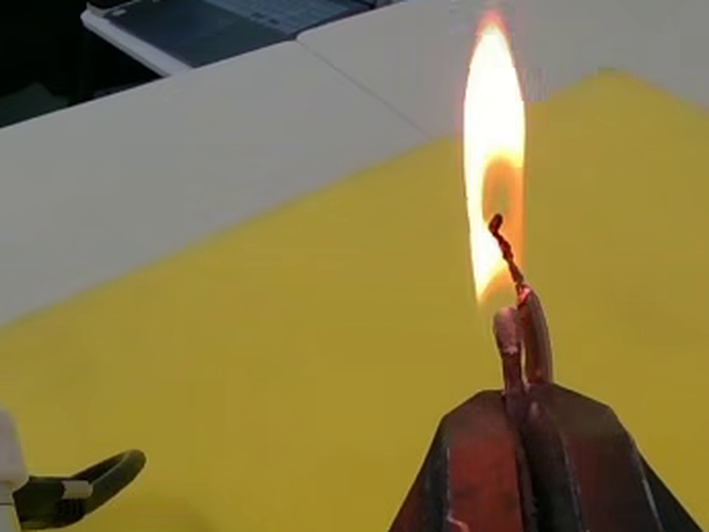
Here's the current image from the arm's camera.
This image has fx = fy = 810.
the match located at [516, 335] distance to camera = 4 in.
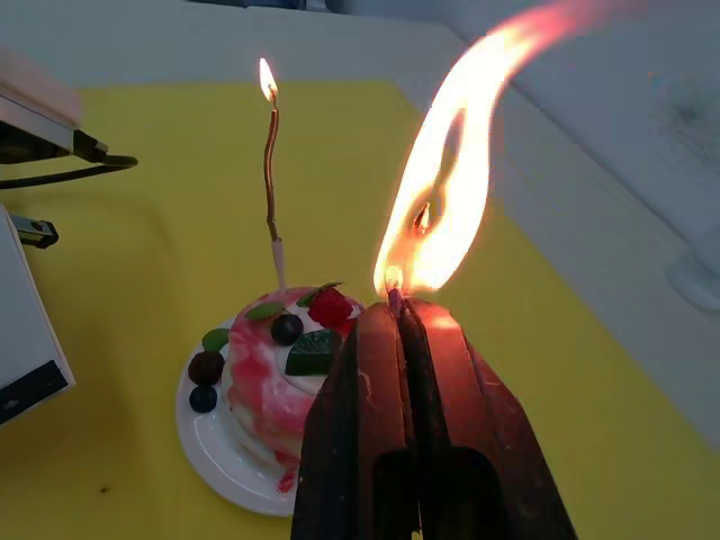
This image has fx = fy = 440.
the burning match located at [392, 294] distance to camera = 4 in.
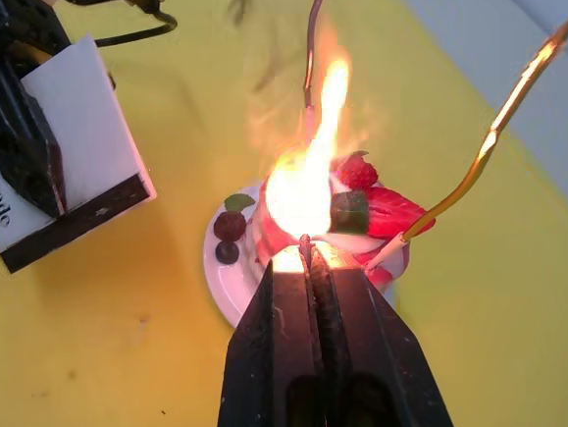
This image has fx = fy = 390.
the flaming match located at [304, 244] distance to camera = 4 in.
